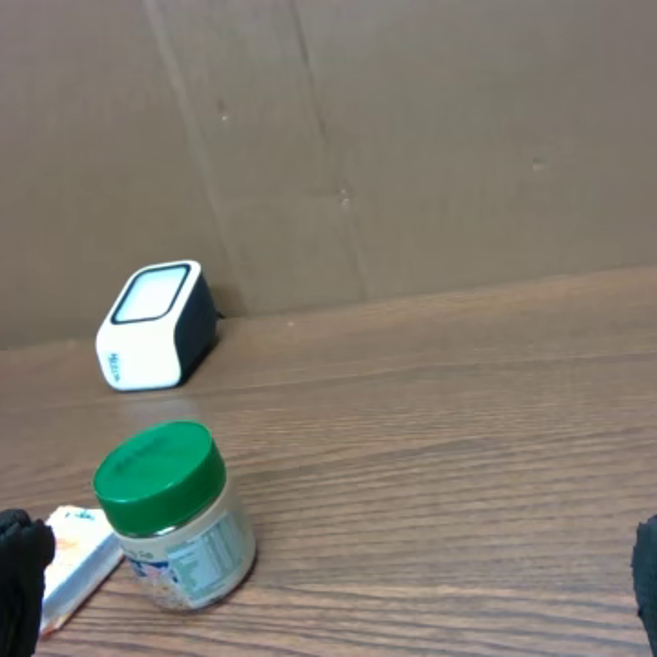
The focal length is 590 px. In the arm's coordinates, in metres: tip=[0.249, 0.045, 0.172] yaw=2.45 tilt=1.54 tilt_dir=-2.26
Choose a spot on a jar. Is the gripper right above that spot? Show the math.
Jar: at (165, 490)
Going straight down, the gripper lands: below the picture
Gap right in the picture ≈ -0.119 m
Gap up in the picture ≈ 0.155 m
Picture right, in the arm's axes = (cos(yaw), sin(yaw)) = (cos(2.45), sin(2.45)) = (-0.770, 0.638)
Picture up, in the arm's axes = (-sin(yaw), cos(yaw)) = (-0.638, -0.770)
Move = gap right * picture right + gap up * picture up = -0.119 * (-0.770, 0.638) + 0.155 * (-0.638, -0.770) = (-0.007, -0.195) m
Target = tip + move = (0.249, 0.045) + (-0.007, -0.195) = (0.242, -0.150) m
Distance to move = sqrt((-0.007)^2 + (-0.195)^2) = 0.195 m
Lined up (within 0.02 m)? 0.195 >= 0.02, so no
